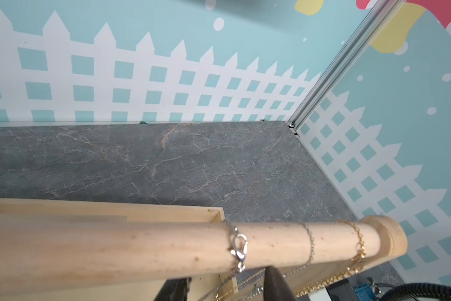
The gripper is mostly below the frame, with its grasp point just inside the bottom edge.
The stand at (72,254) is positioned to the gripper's left.
